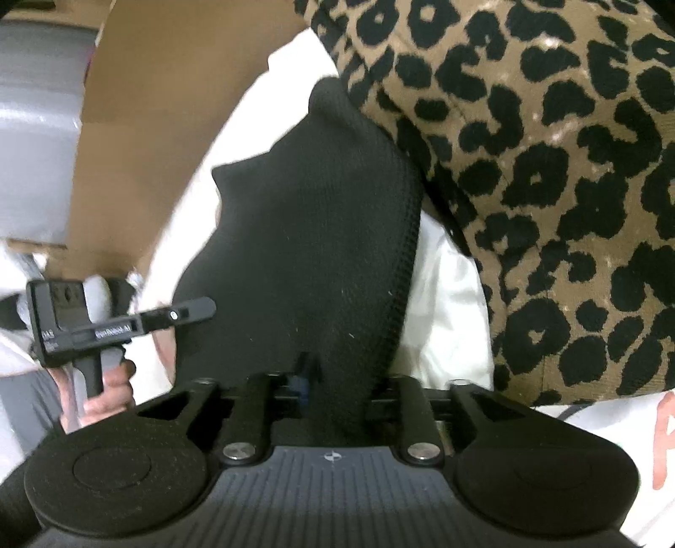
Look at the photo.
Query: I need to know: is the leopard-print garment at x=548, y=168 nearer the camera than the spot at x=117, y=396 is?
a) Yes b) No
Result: a)
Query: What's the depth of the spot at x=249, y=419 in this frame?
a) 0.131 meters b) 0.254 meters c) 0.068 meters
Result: c)
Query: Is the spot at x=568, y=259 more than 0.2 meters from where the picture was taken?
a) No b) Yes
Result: a)
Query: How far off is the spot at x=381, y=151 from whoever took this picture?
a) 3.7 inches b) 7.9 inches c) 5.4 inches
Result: c)
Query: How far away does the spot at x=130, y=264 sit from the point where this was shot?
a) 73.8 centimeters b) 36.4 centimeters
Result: a)
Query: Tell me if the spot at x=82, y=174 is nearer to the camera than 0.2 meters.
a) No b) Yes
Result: a)
